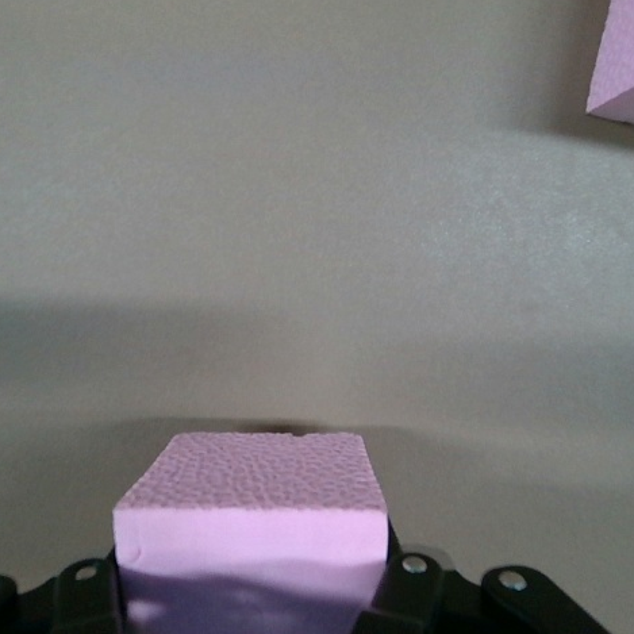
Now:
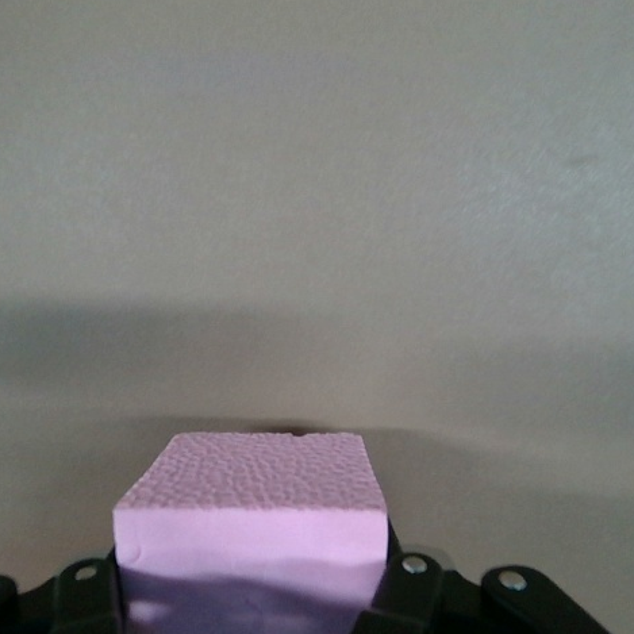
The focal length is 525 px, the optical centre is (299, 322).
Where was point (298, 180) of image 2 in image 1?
[267, 323]
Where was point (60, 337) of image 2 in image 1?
[30, 470]
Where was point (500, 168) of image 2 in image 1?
[458, 315]
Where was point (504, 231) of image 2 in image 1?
[462, 373]
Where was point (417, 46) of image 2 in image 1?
[380, 200]
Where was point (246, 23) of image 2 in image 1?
[217, 173]
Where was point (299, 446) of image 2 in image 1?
moved
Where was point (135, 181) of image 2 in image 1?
[107, 320]
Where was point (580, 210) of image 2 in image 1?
[530, 354]
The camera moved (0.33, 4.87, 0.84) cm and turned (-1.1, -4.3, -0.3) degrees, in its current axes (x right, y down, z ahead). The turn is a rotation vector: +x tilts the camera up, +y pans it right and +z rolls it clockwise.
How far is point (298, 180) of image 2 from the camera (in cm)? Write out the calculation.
In image 1: (267, 323)
Lens distortion: small
With the camera's turn undone = (267, 323) rotated by (1.1, 4.3, 0.3) degrees = (306, 313)
Disparity in y = 313 - 180 = 133 px
Pixels from centre = 313 - 322 = -9 px
Depth = (focal length * move down - pixels from centre * move ahead) / disparity = (525 * 4.87 - (-9) * 0.84) / 133 = (2556.75 - (-7.56)) / 133 = 2564.31 / 133 = 19.3 cm
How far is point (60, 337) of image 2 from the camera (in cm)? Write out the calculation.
In image 1: (30, 470)
Lens distortion: small
With the camera's turn undone = (30, 470) rotated by (1.1, 4.3, 0.3) degrees = (78, 453)
Disparity in y = 453 - 337 = 116 px
Pixels from centre = 453 - 322 = 131 px
Depth = (focal length * move down - pixels from centre * move ahead) / disparity = (525 * 4.87 - 131 * 0.84) / 116 = (2556.75 - 110.04) / 116 = 2446.71 / 116 = 21.1 cm
